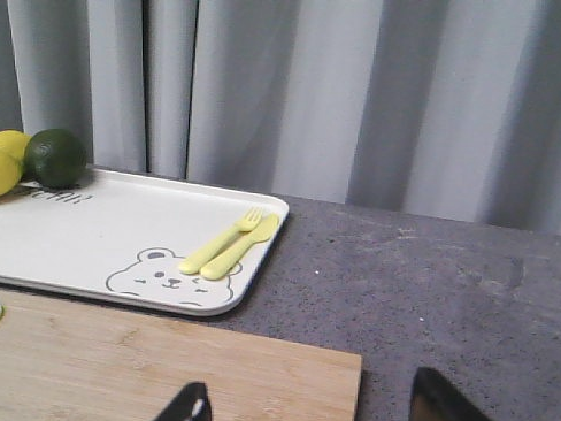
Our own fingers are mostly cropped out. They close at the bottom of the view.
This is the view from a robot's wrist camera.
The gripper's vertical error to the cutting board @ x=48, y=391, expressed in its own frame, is 13 centimeters down.
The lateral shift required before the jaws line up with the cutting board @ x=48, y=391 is 17 centimeters left.
